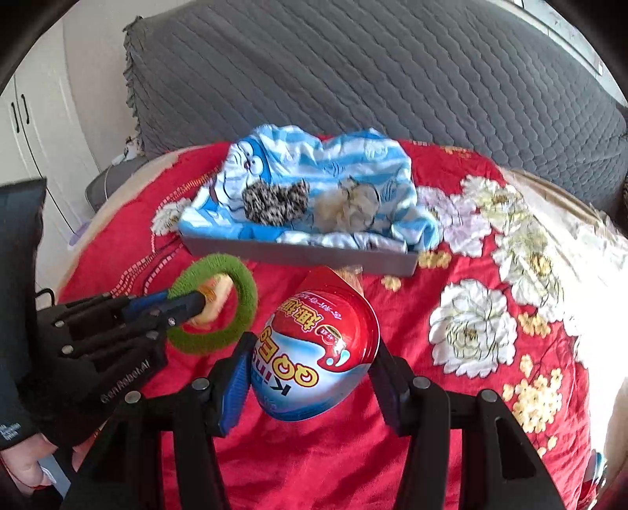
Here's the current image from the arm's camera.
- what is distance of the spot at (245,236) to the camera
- 26.9 cm
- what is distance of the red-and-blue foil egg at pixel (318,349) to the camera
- 8.4 cm
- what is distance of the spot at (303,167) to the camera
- 39.4 cm
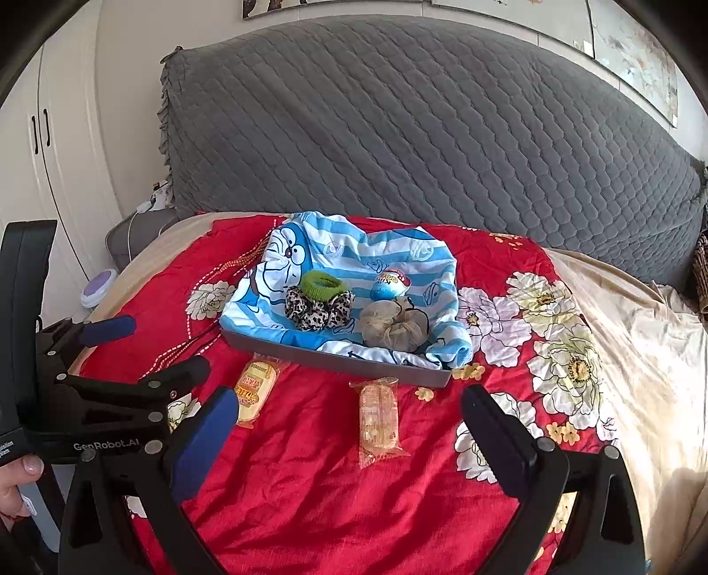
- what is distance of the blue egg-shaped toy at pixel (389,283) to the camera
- 36.9 cm
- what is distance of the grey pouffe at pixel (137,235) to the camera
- 75.4 cm
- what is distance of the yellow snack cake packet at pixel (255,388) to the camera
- 28.8 cm
